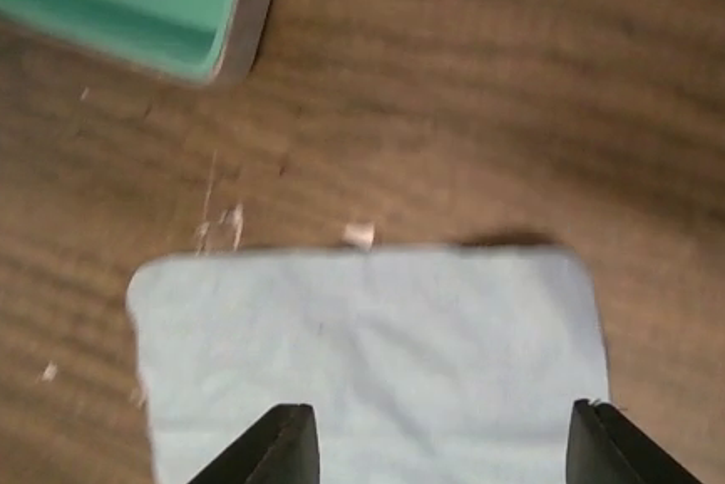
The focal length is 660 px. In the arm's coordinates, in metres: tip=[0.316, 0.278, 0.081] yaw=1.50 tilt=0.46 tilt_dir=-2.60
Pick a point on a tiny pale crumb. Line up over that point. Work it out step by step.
Tiny pale crumb: at (357, 231)
Where the gripper would land: (515, 328)
Offset right in the picture ≈ -0.041 m
Offset up in the picture ≈ 0.022 m
Picture right, in the arm's axes = (cos(yaw), sin(yaw)) = (cos(1.50), sin(1.50)) = (0.071, 0.997)
Picture up, in the arm's axes = (-sin(yaw), cos(yaw)) = (-0.997, 0.071)
Move = offset right * picture right + offset up * picture up = -0.041 * (0.071, 0.997) + 0.022 * (-0.997, 0.071) = (-0.025, -0.039) m
Target = tip + move = (0.316, 0.278) + (-0.025, -0.039) = (0.291, 0.239) m
Distance to move = sqrt((-0.025)^2 + (-0.039)^2) = 0.046 m
Lined up to begin with (within 0.02 m)? 0.046 >= 0.02, so no
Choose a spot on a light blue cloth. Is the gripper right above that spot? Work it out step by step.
Light blue cloth: at (442, 364)
Where the gripper would land: (515, 328)
Offset right in the picture ≈ -0.018 m
Offset up in the picture ≈ -0.011 m
Picture right, in the arm's axes = (cos(yaw), sin(yaw)) = (cos(1.50), sin(1.50)) = (0.071, 0.997)
Picture up, in the arm's axes = (-sin(yaw), cos(yaw)) = (-0.997, 0.071)
Move = offset right * picture right + offset up * picture up = -0.018 * (0.071, 0.997) + (-0.011) * (-0.997, 0.071) = (0.010, -0.019) m
Target = tip + move = (0.316, 0.278) + (0.010, -0.019) = (0.326, 0.259) m
Distance to move = sqrt(0.010^2 + (-0.019)^2) = 0.021 m
Lined up (within 0.02 m)? 0.021 >= 0.02, so no
